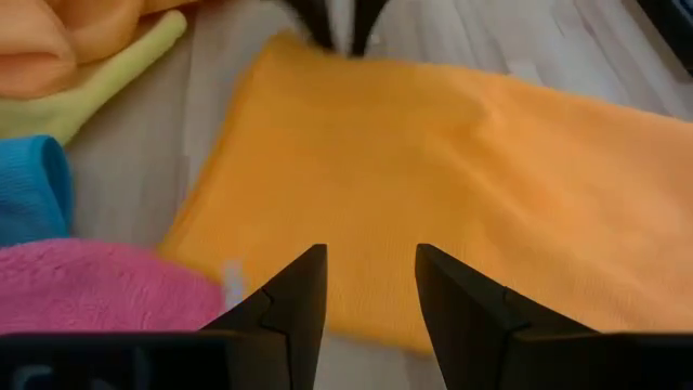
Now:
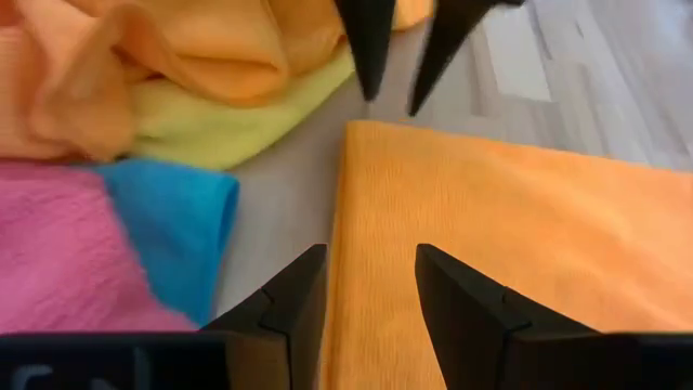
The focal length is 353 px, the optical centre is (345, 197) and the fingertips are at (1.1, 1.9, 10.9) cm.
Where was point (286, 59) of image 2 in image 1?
[70, 46]
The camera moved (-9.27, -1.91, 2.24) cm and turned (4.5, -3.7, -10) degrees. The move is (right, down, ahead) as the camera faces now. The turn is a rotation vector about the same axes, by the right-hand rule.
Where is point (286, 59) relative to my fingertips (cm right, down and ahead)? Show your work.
In image 1: (70, 46)
Lens distortion: small
Without the rotation = (70, 46) rotated by (-4.5, 3.7, 10) degrees = (138, 44)
Shift in x = 138 - 286 = -148 px
Pixels from centre = 138 - 345 = -207 px
Depth = (focal length * move right - pixels from centre * move ahead) / shift = (353 * (-9.27) - (-207) * 2.24) / (-148) = (-3272.31 - (-463.68)) / (-148) = -2808.63 / (-148) = 19.0 cm
Right of the camera = (x - centre x) * depth / focal length = (286 - 345) * 19.0 / 353 = -3.2 cm
Down from the camera = (y - centre y) * depth / focal length = (59 - 197) * 19.0 / 353 = -7.4 cm
From the fingertips = (right, down, depth) - fingertips = (-3.2, -7.4, 19.0) - (1.1, 1.9, 10.9) = (-4.3, -9.3, 8.1) cm
If I closed now, would that point be between the fingertips? no
